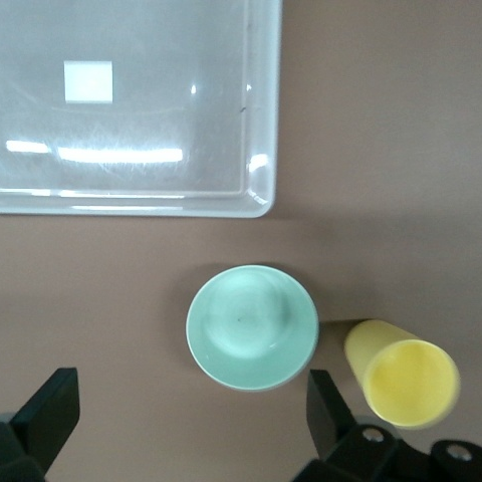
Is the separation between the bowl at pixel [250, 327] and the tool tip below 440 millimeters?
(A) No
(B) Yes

B

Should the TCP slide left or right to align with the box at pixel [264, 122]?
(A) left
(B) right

B

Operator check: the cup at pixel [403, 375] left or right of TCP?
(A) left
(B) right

B

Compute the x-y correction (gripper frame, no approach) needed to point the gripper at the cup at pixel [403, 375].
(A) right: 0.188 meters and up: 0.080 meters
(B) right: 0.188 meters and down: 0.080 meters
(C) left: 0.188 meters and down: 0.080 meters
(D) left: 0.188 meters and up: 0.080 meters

B

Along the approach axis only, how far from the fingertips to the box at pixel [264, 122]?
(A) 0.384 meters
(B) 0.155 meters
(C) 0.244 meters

B

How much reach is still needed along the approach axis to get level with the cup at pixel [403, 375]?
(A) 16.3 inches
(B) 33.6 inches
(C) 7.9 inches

C

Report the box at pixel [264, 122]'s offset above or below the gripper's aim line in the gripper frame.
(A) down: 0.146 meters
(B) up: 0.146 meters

B

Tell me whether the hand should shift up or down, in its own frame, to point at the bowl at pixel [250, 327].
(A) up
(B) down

B

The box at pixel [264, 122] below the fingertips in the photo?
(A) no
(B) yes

A

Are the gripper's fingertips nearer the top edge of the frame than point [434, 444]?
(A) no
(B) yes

B

